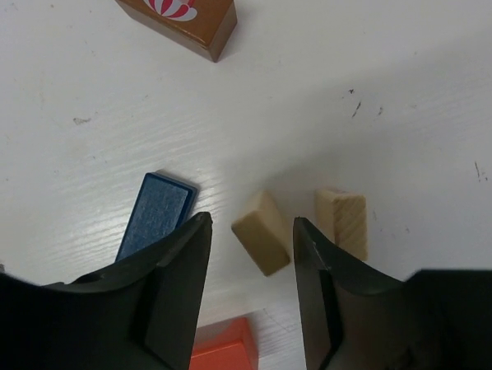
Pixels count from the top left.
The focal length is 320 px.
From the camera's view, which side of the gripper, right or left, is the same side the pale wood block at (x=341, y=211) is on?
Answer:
right
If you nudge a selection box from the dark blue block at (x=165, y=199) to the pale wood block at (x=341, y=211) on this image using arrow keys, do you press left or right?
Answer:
right
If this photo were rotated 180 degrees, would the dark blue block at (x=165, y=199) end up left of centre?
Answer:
no
